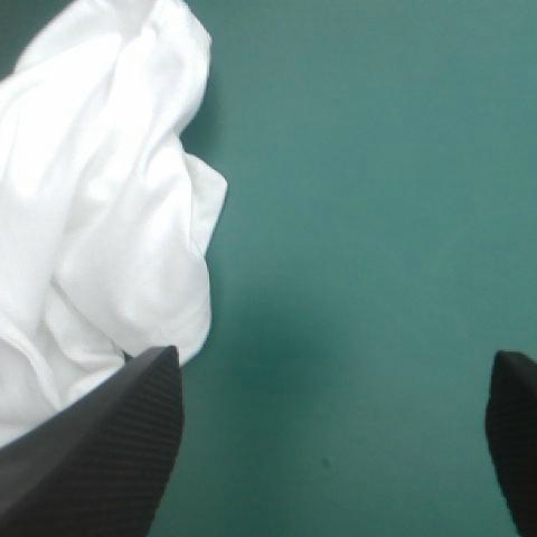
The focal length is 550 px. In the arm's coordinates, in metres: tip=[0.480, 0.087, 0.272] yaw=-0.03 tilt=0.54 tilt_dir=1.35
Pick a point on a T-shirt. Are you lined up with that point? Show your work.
T-shirt: pixel (85, 223)
Spot straight below the gripper: (293, 355)
Error right in the image ≈ -0.105 m
Error up in the image ≈ 0.064 m
Image right, in the arm's axes = (cos(yaw), sin(yaw)) = (cos(-0.03), sin(-0.03)) = (1.000, -0.030)
Image up, in the arm's axes = (-sin(yaw), cos(yaw)) = (0.030, 1.000)
Move = error right · image right + error up · image up = -0.105 · (1.000, -0.030) + 0.064 · (0.030, 1.000) = (-0.103, 0.067) m
Goal = tip + move = (0.480, 0.087) + (-0.103, 0.067) = (0.377, 0.154) m
Distance to move = √((-0.103)² + 0.067²) = 0.123 m
Lined up (within 0.02 m)? 0.123 ≥ 0.02, so no
